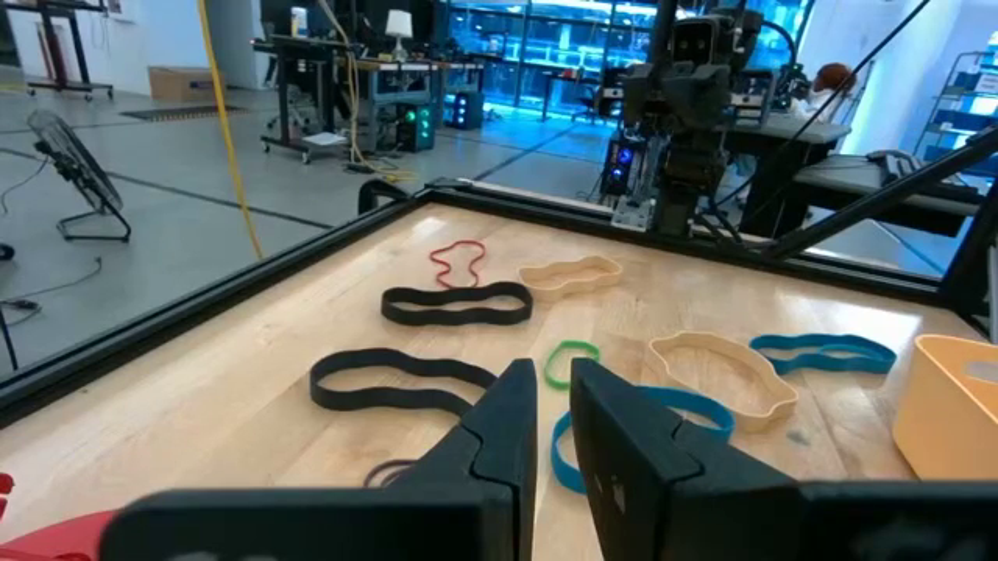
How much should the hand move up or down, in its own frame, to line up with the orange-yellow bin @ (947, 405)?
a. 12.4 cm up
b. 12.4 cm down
b

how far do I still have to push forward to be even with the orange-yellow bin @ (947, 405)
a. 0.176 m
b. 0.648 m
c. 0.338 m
a

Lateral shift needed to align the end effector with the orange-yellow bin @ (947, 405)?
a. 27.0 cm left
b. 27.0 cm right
b

